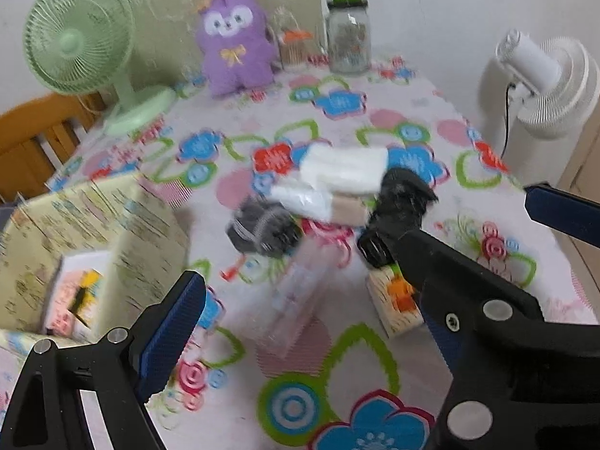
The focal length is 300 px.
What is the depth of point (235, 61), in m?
0.472
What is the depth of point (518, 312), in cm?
5.1
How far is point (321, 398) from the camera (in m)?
0.174
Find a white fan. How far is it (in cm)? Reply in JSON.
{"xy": [549, 84], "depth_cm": 48.9}
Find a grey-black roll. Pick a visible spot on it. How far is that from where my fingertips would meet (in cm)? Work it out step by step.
Where the fingertips would meet: pixel (310, 271), depth ≈ 13.1 cm
Grey-black roll: pixel (262, 228), depth ≈ 24.4 cm
Ahead = object depth - fingertip depth = 24.4 - 13.1 = 11.3 cm
Right of the fingertips ≈ -4.0 cm
Down from the fingertips ≈ -0.6 cm
Straight-line distance = √(ahead² + right² + down²) = √(11.3² + (-4.0)² + (-0.6)²) = 12.0 cm
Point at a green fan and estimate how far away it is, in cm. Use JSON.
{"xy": [81, 35], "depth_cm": 29.6}
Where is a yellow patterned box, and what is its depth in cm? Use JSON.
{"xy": [81, 248], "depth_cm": 25.7}
